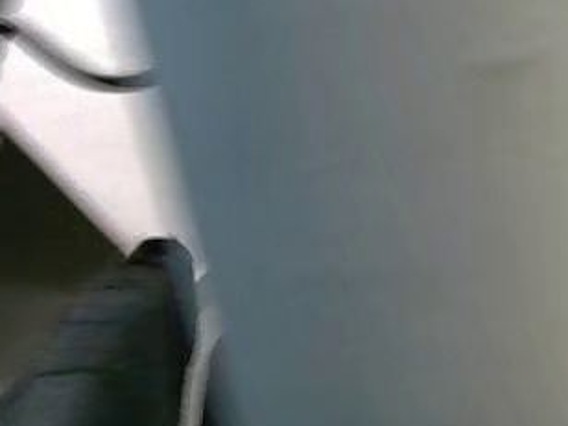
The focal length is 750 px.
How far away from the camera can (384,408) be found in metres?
0.059

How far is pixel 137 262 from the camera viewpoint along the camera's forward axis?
9.7 cm

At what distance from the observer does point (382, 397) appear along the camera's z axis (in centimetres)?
5.9

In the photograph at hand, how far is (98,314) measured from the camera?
80 millimetres
